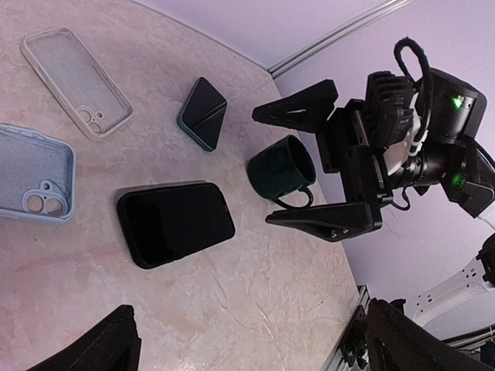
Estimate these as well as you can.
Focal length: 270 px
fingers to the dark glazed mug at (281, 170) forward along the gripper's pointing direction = 0.32m.
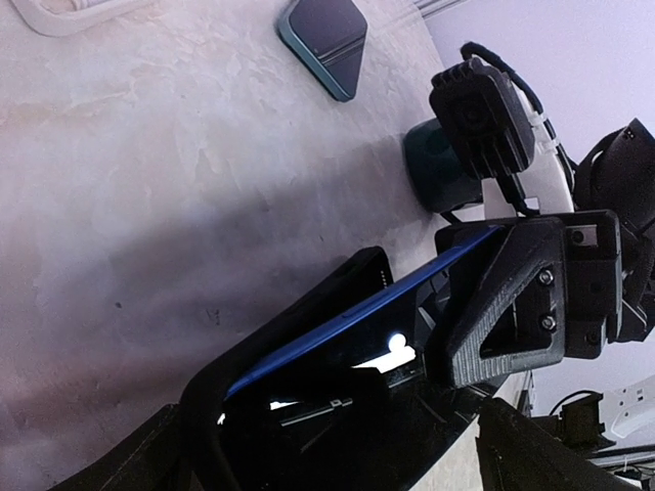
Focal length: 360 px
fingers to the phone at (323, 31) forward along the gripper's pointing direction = 0.19m.
